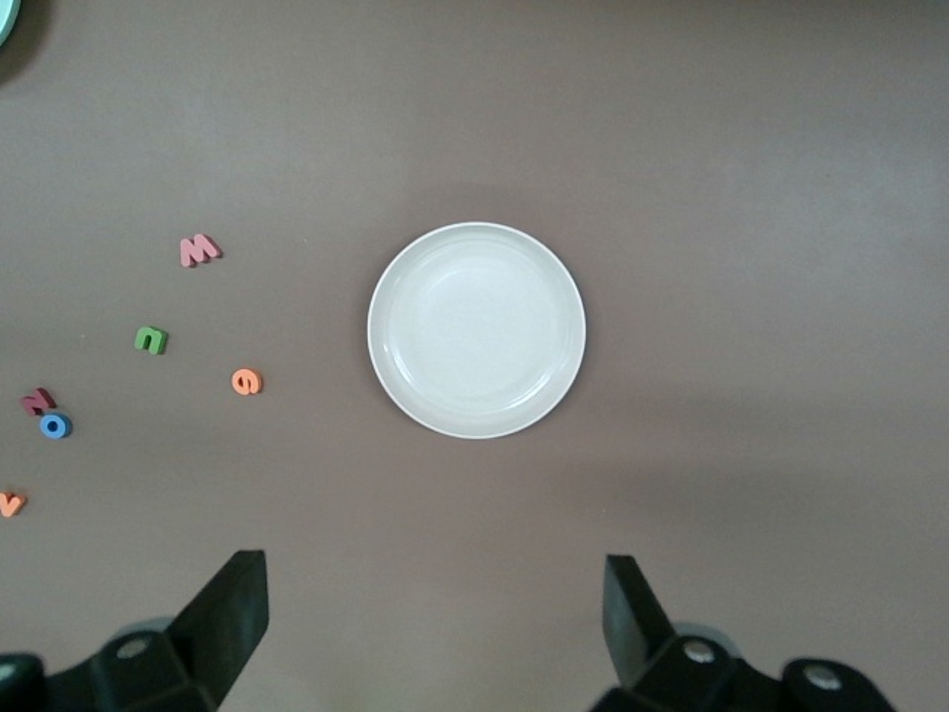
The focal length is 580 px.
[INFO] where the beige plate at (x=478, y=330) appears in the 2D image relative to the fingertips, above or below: above
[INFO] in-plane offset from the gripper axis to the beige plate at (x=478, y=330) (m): right by 0.014, up by 0.042
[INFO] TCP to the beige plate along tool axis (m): 0.385
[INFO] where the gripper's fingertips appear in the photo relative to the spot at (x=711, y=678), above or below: above
